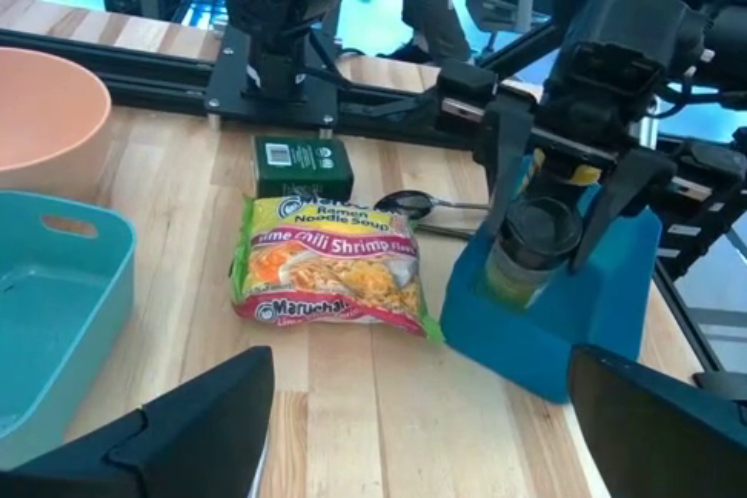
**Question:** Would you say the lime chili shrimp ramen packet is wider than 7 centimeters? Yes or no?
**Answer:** Yes

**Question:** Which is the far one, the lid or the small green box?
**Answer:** The small green box is further away.

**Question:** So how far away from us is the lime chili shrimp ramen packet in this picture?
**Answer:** It's about 33.4 centimeters away.

